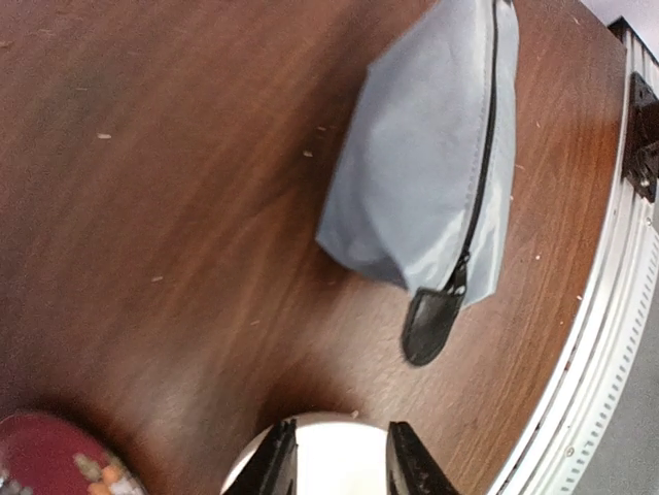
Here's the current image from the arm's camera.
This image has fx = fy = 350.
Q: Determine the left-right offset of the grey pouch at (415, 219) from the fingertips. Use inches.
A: The lateral move that lines the hand up with the grey pouch at (415, 219) is 1.2 in to the right.
